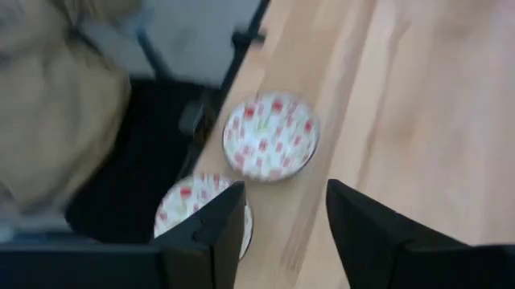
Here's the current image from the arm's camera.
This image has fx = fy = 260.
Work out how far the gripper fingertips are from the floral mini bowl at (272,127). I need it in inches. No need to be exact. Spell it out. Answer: ten inches
